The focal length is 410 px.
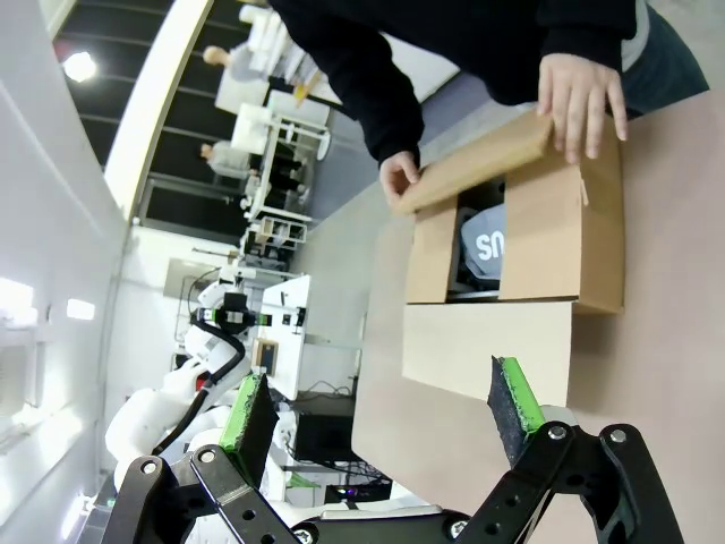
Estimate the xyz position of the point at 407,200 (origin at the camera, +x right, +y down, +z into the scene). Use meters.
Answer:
(0.070, -0.130, 0.653)

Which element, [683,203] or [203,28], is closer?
[683,203]

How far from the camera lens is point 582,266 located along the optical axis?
380 millimetres

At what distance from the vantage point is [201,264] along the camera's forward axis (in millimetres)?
4751

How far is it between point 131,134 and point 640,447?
5102 mm

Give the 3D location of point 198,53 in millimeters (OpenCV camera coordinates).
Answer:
(-2098, -2890, 4419)

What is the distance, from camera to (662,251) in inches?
15.02

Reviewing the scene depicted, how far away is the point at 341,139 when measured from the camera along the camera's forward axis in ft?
13.57

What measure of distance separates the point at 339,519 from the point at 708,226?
1.501 feet

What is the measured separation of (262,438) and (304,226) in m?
4.89

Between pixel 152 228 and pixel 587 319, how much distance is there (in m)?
4.98

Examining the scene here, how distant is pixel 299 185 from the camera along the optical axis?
4.80m

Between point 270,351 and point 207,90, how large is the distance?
3.84 m

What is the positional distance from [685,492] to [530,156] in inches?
16.07

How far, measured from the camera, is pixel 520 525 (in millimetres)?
71

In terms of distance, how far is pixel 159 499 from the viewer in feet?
0.29

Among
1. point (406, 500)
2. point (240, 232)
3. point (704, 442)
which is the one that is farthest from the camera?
point (240, 232)

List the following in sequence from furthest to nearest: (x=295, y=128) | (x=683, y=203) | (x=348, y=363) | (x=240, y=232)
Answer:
(x=240, y=232), (x=295, y=128), (x=348, y=363), (x=683, y=203)

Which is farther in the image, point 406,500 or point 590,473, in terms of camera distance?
point 406,500

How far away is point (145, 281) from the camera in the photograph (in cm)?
452.8

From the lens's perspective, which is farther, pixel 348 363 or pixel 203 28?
pixel 203 28

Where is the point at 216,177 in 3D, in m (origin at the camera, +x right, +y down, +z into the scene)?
(-1.792, -1.267, 4.730)

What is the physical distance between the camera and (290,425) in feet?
6.20
